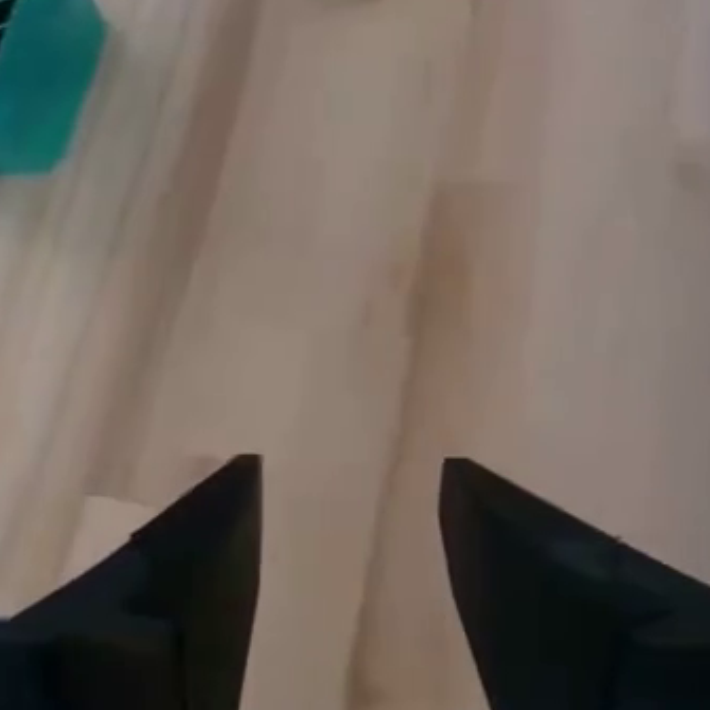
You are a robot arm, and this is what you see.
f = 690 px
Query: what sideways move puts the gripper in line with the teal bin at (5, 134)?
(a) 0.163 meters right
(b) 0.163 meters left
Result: (b) 0.163 meters left
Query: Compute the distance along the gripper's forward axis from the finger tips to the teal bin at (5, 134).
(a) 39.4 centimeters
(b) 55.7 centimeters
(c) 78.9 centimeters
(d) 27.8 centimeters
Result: (d) 27.8 centimeters
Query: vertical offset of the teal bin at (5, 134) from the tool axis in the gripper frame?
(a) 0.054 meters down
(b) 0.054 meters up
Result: (b) 0.054 meters up
